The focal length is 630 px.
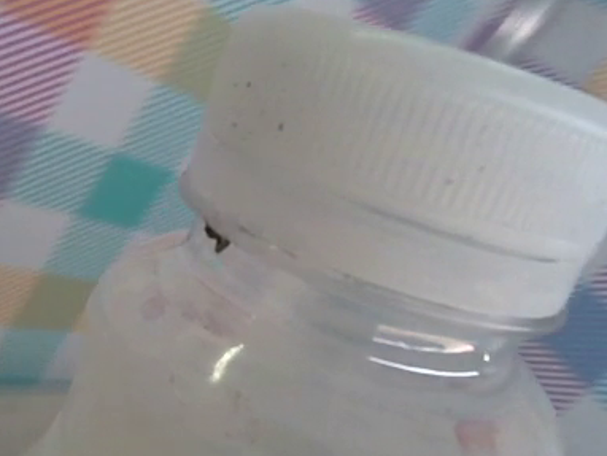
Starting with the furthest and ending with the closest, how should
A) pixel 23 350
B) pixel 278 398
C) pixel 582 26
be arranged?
pixel 582 26, pixel 23 350, pixel 278 398

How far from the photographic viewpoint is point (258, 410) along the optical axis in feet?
0.200

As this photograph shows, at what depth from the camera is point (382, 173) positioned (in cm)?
6.6

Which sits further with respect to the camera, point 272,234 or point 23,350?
point 23,350

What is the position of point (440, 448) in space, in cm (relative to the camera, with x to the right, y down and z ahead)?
(1.4, 2.2, 6.4)

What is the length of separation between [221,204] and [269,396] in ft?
0.078

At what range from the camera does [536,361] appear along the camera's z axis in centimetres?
80.1

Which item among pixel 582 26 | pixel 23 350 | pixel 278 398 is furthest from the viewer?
pixel 582 26

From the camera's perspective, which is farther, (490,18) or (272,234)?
(490,18)

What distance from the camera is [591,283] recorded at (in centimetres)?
78.4

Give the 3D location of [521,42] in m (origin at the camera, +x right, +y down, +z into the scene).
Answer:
(0.282, -0.242, 0.873)

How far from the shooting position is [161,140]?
669mm

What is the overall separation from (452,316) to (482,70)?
0.026 m

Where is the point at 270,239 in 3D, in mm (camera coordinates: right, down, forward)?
(-4, 1, 71)

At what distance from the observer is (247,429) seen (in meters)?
0.060

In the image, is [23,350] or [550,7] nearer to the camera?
[23,350]

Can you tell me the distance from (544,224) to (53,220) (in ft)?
2.136

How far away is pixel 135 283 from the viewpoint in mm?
75

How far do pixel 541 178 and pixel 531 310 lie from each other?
0.016 metres

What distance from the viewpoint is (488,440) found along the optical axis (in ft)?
0.222

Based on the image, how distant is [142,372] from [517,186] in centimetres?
4.3

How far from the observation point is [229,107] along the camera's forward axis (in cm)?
7.4

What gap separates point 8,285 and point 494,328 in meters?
0.694
